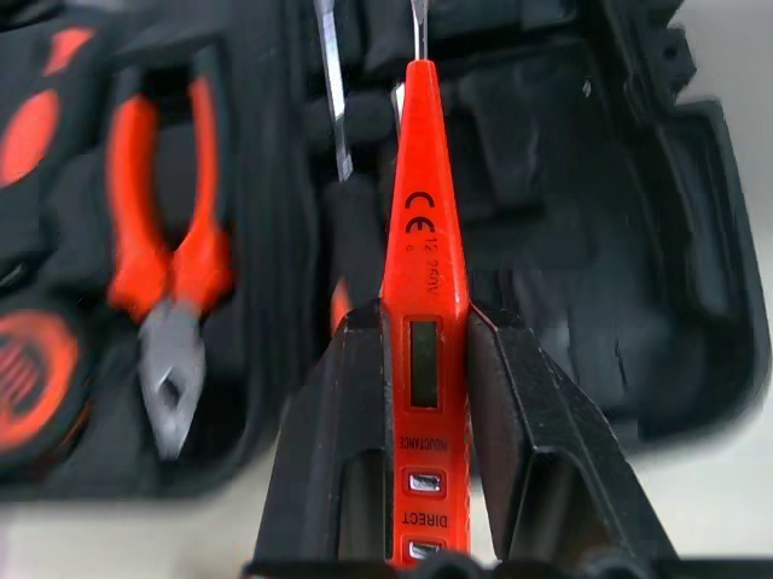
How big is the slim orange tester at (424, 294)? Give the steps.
Actual span ~ 10.4 cm
Endpoints: (423, 58), (426, 544)
Apparent span = sqrt((426 - 423)**2 + (544 - 58)**2) = 486 px
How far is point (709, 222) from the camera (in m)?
0.143
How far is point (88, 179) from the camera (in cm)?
18.3
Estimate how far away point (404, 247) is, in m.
0.094
